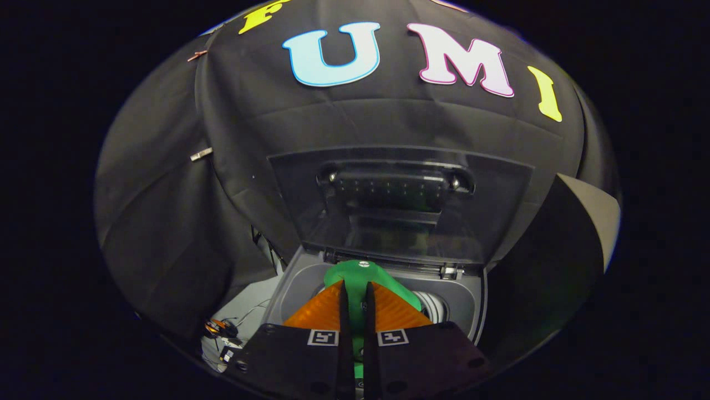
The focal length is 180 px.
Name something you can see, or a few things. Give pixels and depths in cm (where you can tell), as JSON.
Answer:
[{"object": "grey panel", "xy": [596, 216]}, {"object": "grey top-loading washing machine", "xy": [296, 285], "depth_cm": 29.0}, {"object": "ribbed metal drum", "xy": [435, 305]}, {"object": "green garment", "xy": [358, 274]}, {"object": "dark see-through lid", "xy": [399, 205]}]

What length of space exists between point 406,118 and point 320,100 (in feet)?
0.904

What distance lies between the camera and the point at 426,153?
0.200m

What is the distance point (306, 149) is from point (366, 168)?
444mm

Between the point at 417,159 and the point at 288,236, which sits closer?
the point at 417,159

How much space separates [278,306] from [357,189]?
0.266 meters

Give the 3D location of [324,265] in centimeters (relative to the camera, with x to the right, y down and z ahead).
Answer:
(-6.2, 11.8, 30.3)

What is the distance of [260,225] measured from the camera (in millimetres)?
906

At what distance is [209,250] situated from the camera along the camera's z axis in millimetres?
682

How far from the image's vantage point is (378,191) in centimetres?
24.6

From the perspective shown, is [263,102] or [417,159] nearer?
[417,159]

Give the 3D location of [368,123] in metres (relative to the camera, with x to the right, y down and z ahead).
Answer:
(0.027, -0.298, 0.503)

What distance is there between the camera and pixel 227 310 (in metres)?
0.664

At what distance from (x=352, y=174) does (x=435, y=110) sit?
419 millimetres

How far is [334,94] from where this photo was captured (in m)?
0.451

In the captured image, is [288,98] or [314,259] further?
[288,98]

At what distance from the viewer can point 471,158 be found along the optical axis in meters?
0.186

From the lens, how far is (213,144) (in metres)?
0.561
